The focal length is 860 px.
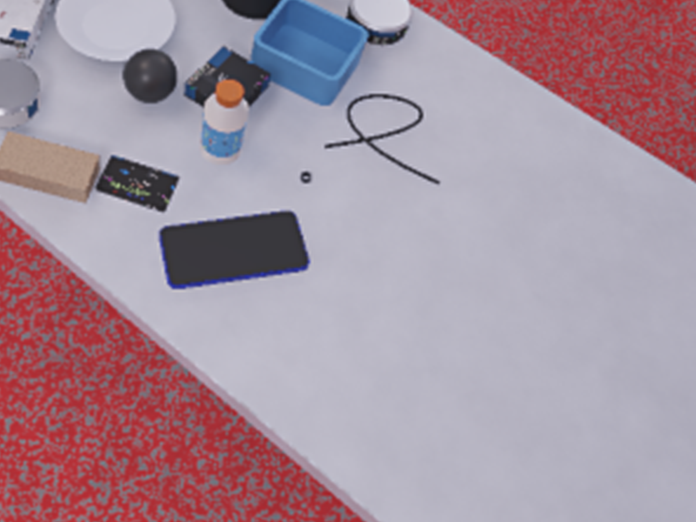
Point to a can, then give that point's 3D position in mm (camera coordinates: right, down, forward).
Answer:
[382,15], at (46, -327, 1128)

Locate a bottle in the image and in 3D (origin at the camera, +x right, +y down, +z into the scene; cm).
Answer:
(224,123), at (-13.6, -15.4, 93.4)

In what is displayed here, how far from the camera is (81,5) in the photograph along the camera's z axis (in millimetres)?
1061

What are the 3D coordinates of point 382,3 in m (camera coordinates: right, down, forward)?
(0.046, -0.346, 1.139)

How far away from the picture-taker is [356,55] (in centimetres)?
106.3

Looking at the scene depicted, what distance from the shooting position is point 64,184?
0.910 m

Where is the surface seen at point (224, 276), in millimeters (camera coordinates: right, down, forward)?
(-133, 15, 924)

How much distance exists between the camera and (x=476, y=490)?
88.5 centimetres

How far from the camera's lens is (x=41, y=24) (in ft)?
3.411

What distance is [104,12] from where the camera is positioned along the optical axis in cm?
107.1

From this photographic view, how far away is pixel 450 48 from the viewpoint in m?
1.173

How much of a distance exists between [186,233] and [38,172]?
0.178 m

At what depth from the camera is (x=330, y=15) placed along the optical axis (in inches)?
42.76
